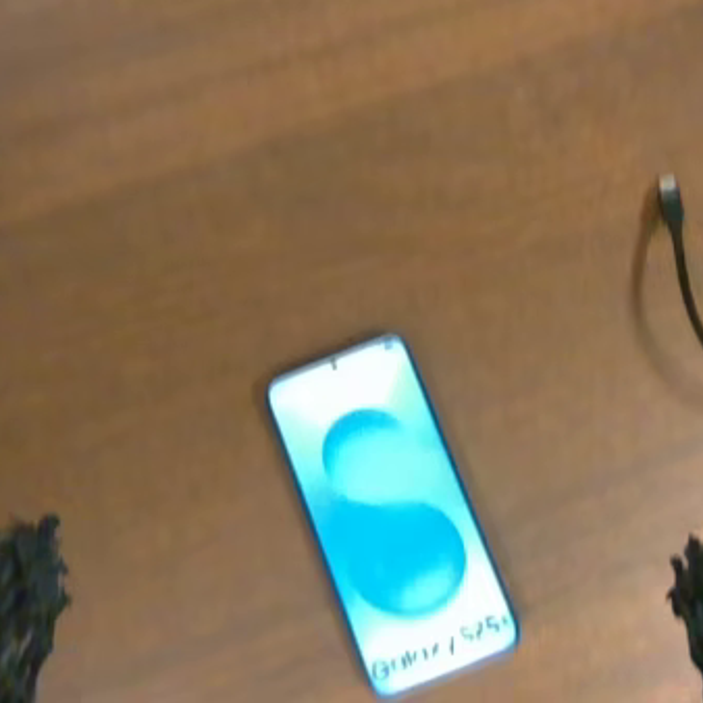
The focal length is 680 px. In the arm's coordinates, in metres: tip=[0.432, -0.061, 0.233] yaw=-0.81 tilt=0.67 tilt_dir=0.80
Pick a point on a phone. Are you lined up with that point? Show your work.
Phone: at (414, 577)
Going straight down, the gripper lands at: (396, 501)
Offset right in the picture ≈ 0.009 m
Offset up in the picture ≈ -0.034 m
Picture right, in the arm's axes = (cos(yaw), sin(yaw)) = (cos(-0.81), sin(-0.81)) = (0.689, -0.724)
Picture up, in the arm's axes = (-sin(yaw), cos(yaw)) = (0.724, 0.689)
Move = offset right × picture right + offset up × picture up = 0.009 × (0.689, -0.724) + (-0.034) × (0.724, 0.689) = (-0.018, -0.030) m
Goal = tip + move = (0.432, -0.061) + (-0.018, -0.030) = (0.414, -0.091) m
Distance to move = √((-0.018)² + (-0.030)²) = 0.035 m
Lined up (within 0.02 m)? 0.035 ≥ 0.02, so no
